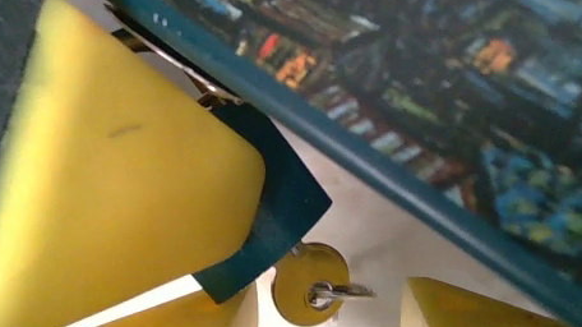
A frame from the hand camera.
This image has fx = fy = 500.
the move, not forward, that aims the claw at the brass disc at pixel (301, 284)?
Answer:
0.5 centimeters left, 0.4 centimeters up.
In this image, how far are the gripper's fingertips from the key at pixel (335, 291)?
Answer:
0.4 centimeters.
